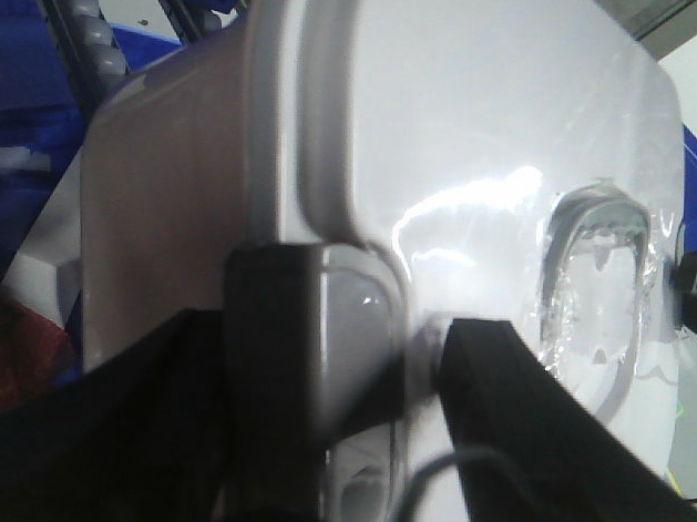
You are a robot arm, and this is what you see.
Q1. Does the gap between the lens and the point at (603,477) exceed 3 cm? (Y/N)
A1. Y

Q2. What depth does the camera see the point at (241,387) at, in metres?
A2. about 0.093 m

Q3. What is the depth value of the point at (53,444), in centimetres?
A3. about 6.4 cm

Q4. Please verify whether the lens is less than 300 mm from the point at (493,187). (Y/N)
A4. Y

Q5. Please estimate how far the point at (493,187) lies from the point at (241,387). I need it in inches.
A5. about 2.8 in

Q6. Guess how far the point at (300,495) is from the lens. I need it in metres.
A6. about 0.097 m

